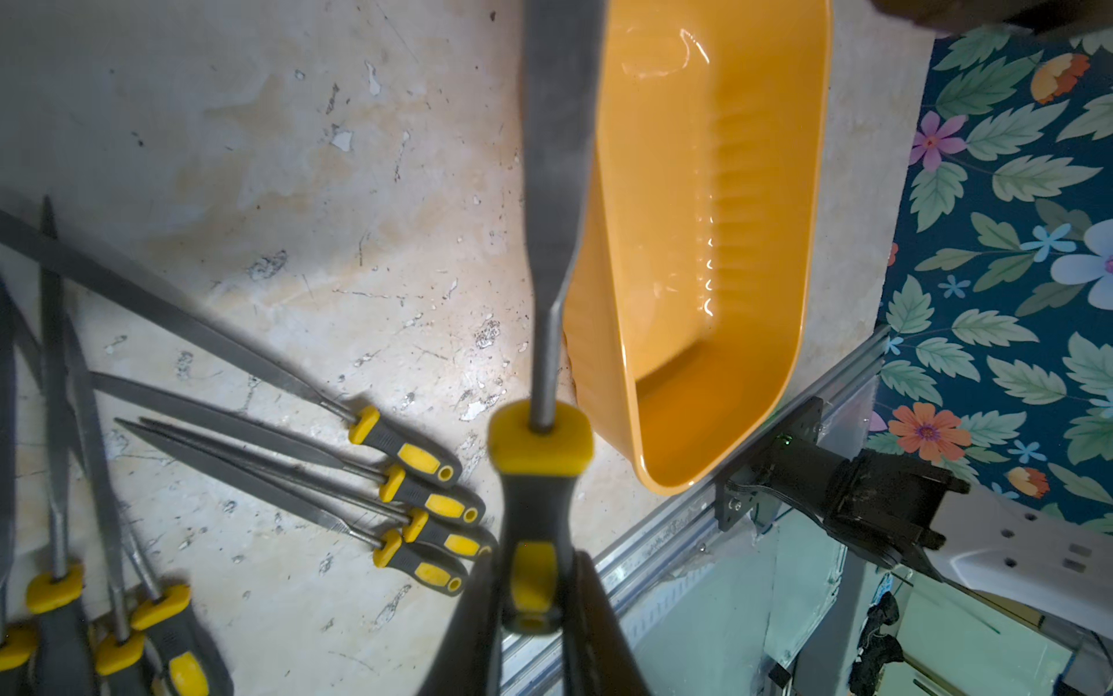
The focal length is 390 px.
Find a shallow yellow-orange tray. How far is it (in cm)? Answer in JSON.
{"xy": [690, 281], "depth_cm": 27.9}
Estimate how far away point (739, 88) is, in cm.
23.4
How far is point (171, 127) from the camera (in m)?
0.126
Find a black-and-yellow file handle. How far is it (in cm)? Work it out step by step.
Position in the image: (426, 460)
Edge pixels: (357, 421), (456, 481)
Size in the image = sqrt((456 - 357)^2 + (481 - 421)^2) = 116 px
Actual size ≈ 5.8 cm
Depth = focal length * actual size / size in the image = 390 * 5.8 / 116 = 19.5 cm
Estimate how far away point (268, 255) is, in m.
0.147
